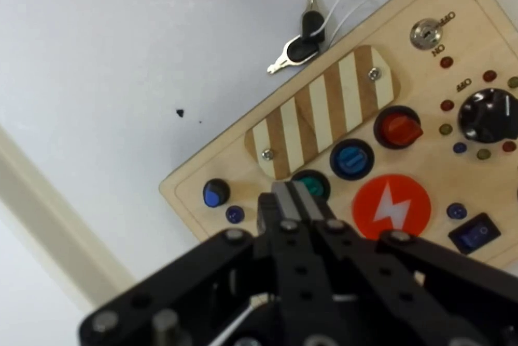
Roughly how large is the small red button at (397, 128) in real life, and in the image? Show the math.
Physical size ~ 1.9 cm
Endpoints: (383, 119), (414, 140)
Apparent size = sqrt((414 - 383)**2 + (140 - 119)**2) = 37 px
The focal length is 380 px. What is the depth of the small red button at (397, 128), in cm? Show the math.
Distance from the camera = focal length * physical size / apparent size = 380 * 1.9 / 37 = 19.5 cm
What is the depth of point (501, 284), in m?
0.100
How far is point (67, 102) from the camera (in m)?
0.258
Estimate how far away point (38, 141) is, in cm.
26.8
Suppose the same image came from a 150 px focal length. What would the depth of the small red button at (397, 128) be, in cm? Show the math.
Distance from the camera = focal length * physical size / apparent size = 150 * 1.9 / 37 = 7.7 cm
